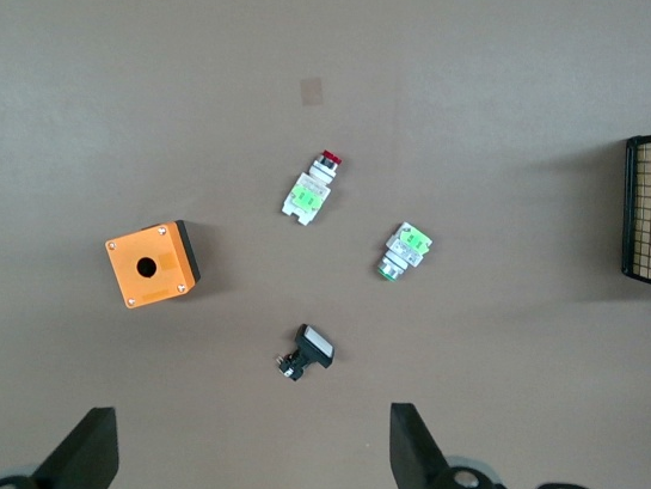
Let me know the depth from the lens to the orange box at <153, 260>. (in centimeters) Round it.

49 cm

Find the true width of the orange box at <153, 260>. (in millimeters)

85 mm

